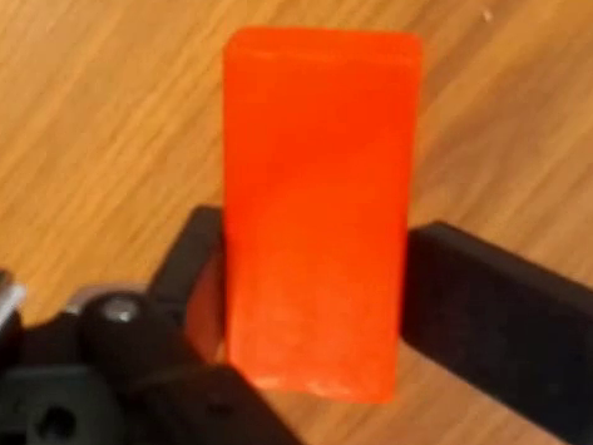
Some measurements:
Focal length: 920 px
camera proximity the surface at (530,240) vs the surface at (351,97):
the surface at (351,97)
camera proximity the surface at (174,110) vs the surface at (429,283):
the surface at (429,283)
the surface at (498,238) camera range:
10.0in
